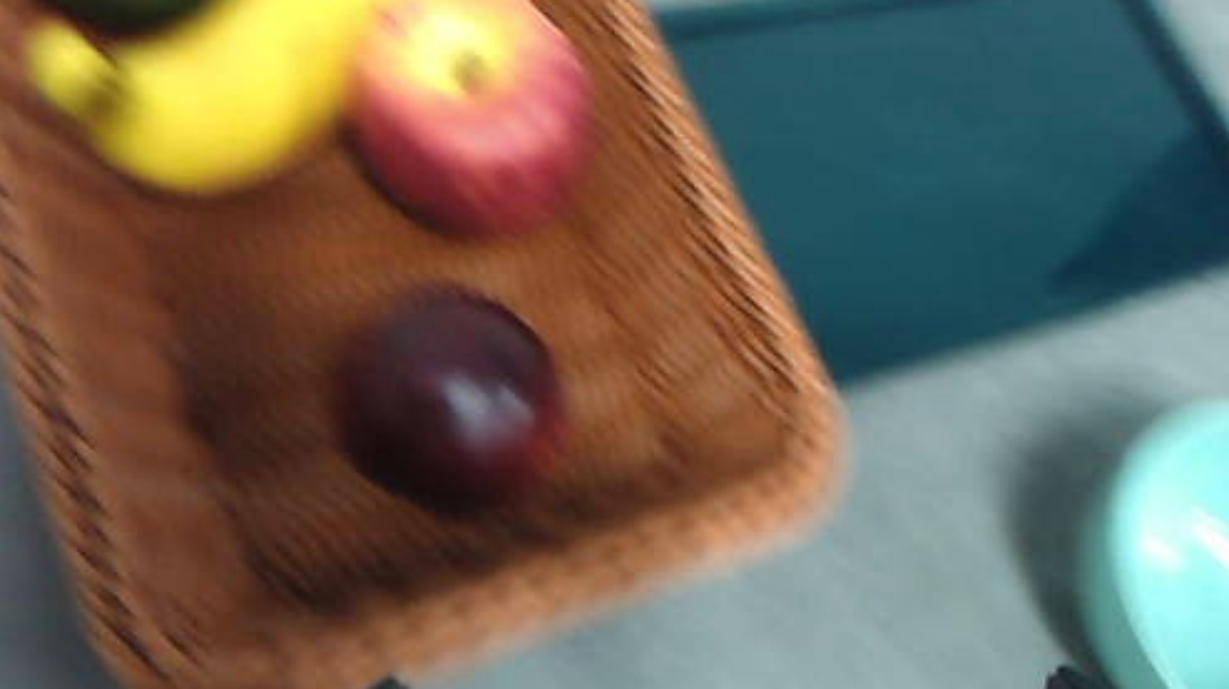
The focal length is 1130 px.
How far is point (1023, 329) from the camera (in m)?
0.436
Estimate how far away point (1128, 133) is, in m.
0.491
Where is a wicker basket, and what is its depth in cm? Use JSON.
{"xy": [257, 583], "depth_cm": 30.9}
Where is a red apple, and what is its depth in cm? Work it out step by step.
Location: (473, 95)
Edges: (391, 193), (550, 25)
Span in pixels = √((550 − 391)² + (193 − 25)²) = 231 px
True span ≈ 6.7 cm
Distance from the camera = focal length × true span / span in pixels = 1130 × 6.7 / 231 = 32.8 cm
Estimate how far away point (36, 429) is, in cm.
26.2
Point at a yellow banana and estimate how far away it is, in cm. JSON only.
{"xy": [202, 108], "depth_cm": 30.4}
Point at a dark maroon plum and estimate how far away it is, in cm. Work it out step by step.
Location: (451, 406)
Edges: (347, 355), (557, 445)
Span in pixels = √((557 − 347)² + (445 − 355)²) = 228 px
True span ≈ 5.9 cm
Distance from the camera = focal length × true span / span in pixels = 1130 × 5.9 / 228 = 29.2 cm
